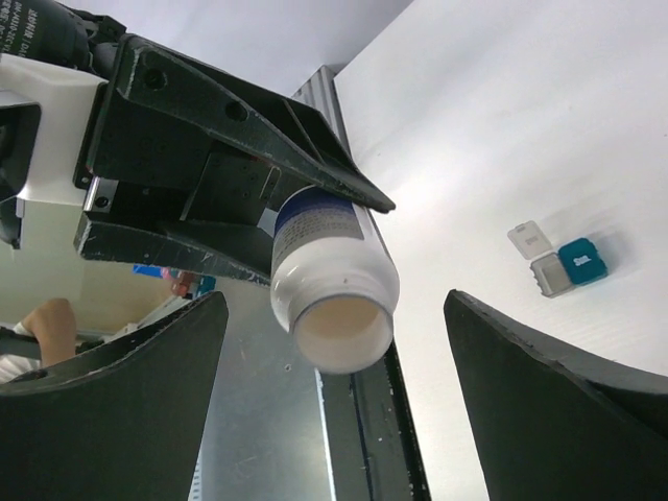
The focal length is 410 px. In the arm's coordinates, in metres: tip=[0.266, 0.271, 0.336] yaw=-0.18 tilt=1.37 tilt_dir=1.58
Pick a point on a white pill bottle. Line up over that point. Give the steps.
White pill bottle: pixel (332, 273)
Going straight down, the gripper lands at: (335, 299)
Offset right in the picture ≈ 0.007 m
Offset up in the picture ≈ 0.005 m
Picture right, in the arm's axes = (cos(yaw), sin(yaw)) = (cos(-0.18), sin(-0.18)) = (0.984, -0.179)
Picture up, in the arm's axes = (-sin(yaw), cos(yaw)) = (0.179, 0.984)
Move = offset right × picture right + offset up × picture up = 0.007 × (0.984, -0.179) + 0.005 × (0.179, 0.984) = (0.008, 0.004) m
New position = tip + move = (0.266, 0.271) + (0.008, 0.004) = (0.274, 0.275) m
Distance to move = √(0.008² + 0.004²) = 0.009 m
Lined up to begin with (within 0.02 m)? 0.009 < 0.02, so yes
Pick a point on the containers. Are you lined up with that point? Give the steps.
Containers: pixel (567, 265)
Going straight down, the gripper lands at: (335, 299)
Offset right in the picture ≈ 0.016 m
Offset up in the picture ≈ 0.093 m
Picture right, in the arm's axes = (cos(yaw), sin(yaw)) = (cos(-0.18), sin(-0.18)) = (0.984, -0.179)
Picture up, in the arm's axes = (-sin(yaw), cos(yaw)) = (0.179, 0.984)
Move = offset right × picture right + offset up × picture up = 0.016 × (0.984, -0.179) + 0.093 × (0.179, 0.984) = (0.032, 0.089) m
New position = tip + move = (0.266, 0.271) + (0.032, 0.089) = (0.298, 0.360) m
Distance to move = √(0.032² + 0.089²) = 0.095 m
Lined up (within 0.02 m)? 0.095 ≥ 0.02, so no
